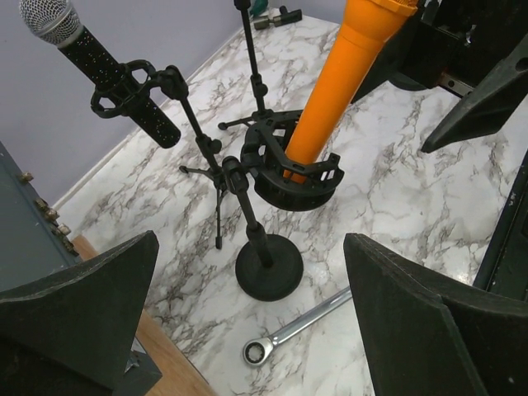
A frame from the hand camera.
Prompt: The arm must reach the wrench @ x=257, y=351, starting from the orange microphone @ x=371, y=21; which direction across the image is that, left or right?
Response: left

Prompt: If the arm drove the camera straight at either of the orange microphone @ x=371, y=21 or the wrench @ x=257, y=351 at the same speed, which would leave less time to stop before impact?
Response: the orange microphone

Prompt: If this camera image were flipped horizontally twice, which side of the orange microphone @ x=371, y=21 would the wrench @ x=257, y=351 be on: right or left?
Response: left

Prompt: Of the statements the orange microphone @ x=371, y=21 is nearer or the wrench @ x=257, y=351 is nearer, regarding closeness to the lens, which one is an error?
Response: the wrench is nearer

